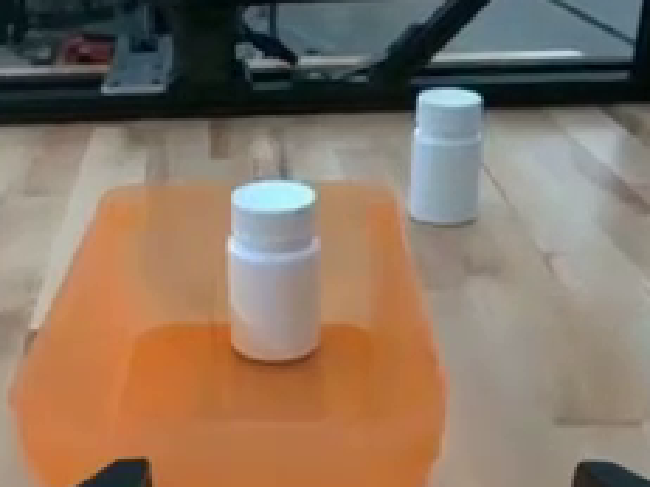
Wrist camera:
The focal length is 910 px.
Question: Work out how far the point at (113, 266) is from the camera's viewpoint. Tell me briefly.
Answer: It's 402 mm away.

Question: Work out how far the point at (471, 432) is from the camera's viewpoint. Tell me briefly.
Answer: It's 365 mm away.

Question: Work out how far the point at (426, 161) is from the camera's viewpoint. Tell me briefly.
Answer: It's 541 mm away.

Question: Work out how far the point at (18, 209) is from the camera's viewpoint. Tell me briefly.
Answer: It's 565 mm away.

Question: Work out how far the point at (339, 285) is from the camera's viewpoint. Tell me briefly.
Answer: It's 418 mm away.

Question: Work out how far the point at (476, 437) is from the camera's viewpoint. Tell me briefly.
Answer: It's 361 mm away.

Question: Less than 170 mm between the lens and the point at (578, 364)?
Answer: No

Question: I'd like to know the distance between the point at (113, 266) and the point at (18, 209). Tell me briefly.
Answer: That's roughly 193 mm.

